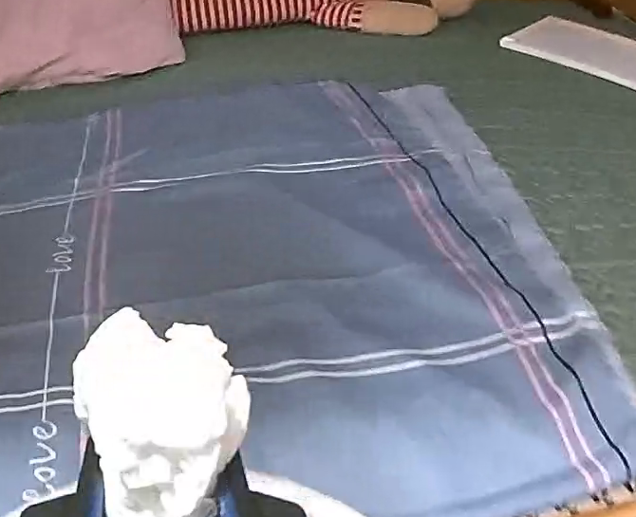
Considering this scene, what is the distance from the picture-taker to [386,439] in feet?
1.230

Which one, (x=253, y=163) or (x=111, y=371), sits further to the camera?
(x=253, y=163)

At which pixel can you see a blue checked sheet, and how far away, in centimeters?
(175,281), 50.1 centimeters

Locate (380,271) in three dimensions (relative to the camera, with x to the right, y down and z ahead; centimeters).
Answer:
(5.5, 1.1, 51.3)

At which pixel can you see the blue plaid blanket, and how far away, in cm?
(222,262), 52.5 cm

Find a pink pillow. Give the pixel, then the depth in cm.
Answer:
[61,15], 96.2 cm

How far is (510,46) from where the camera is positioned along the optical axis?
3.622 ft

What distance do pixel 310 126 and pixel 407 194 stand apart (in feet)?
0.665

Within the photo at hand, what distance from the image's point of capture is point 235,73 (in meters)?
0.948

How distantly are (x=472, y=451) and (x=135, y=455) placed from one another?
322mm

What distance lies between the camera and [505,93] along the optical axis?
891mm

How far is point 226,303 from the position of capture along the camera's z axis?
18.82 inches

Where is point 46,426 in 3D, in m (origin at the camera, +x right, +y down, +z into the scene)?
(-0.187, 0.119, 0.366)

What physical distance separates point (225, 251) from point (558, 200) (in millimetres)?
380

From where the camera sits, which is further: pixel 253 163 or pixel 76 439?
pixel 253 163

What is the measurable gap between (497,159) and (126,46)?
2.230 ft

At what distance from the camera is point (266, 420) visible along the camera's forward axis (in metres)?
0.384

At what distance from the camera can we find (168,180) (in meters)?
0.648

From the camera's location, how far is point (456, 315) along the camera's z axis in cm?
47.0

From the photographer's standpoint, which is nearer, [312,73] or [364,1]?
[312,73]
